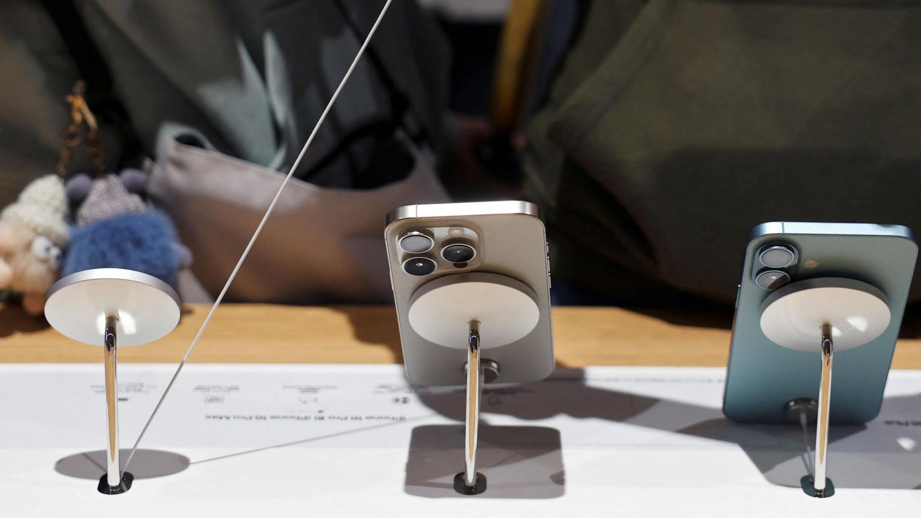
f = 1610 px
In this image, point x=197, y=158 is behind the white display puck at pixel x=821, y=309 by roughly 193 mm.
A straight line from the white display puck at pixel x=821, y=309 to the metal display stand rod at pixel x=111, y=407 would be 313 mm long.
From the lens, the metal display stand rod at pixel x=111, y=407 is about 701 mm away.
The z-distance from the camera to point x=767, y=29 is 866 mm.
